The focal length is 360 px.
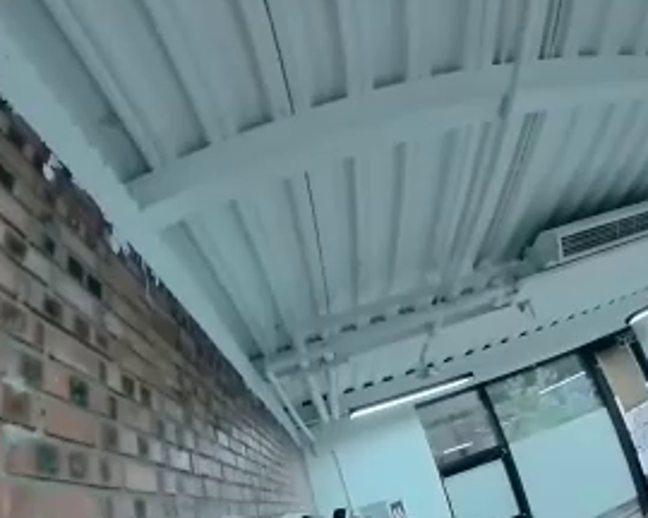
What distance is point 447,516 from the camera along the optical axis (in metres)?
3.255

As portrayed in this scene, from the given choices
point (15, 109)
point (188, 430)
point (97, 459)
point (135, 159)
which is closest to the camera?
point (97, 459)

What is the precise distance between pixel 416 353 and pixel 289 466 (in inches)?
71.99

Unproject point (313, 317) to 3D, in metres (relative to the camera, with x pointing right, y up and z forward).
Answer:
(-0.067, -0.393, 2.471)

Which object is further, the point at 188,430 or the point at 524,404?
the point at 524,404

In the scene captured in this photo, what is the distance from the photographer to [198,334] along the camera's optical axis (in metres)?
1.249

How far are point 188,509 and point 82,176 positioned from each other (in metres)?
0.823

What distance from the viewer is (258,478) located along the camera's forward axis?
1.339m

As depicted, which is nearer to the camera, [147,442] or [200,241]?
[147,442]

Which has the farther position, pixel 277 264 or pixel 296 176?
pixel 277 264

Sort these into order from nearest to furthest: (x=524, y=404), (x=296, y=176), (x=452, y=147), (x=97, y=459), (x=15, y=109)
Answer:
1. (x=97, y=459)
2. (x=15, y=109)
3. (x=296, y=176)
4. (x=452, y=147)
5. (x=524, y=404)

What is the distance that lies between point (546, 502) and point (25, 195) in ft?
16.993

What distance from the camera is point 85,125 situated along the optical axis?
3.529ft

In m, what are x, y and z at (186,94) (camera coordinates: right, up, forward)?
(-0.424, 0.564, 1.158)

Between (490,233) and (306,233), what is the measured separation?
128.6cm

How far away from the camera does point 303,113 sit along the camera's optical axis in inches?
53.35

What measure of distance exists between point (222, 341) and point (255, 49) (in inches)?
45.88

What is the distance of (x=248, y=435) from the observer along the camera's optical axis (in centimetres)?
145.3

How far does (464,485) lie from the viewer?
141.54 inches

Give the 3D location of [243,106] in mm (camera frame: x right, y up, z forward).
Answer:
(-259, 542, 1273)

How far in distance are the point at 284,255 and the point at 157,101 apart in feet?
3.258

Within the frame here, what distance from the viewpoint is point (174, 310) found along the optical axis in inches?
42.24

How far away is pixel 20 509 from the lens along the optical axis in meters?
0.233
